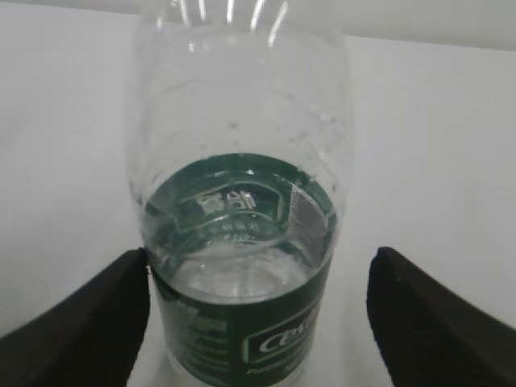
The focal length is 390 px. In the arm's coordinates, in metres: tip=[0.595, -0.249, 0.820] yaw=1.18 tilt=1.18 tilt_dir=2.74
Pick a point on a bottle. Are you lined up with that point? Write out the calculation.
Bottle: pixel (239, 128)
Where the gripper would land, going straight down: (247, 346)
Error right in the picture ≈ -0.006 m
Error up in the picture ≈ 0.157 m
Picture right, in the arm's axes = (cos(yaw), sin(yaw)) = (cos(1.18), sin(1.18)) = (0.381, 0.925)
Picture up, in the arm's axes = (-sin(yaw), cos(yaw)) = (-0.925, 0.381)
Move = error right · picture right + error up · picture up = -0.006 · (0.381, 0.925) + 0.157 · (-0.925, 0.381) = (-0.148, 0.054) m
New position = tip + move = (0.595, -0.249) + (-0.148, 0.054) = (0.447, -0.195) m
Distance to move = √((-0.148)² + 0.054²) = 0.158 m
Lined up (within 0.02 m)? 0.158 ≥ 0.02, so no
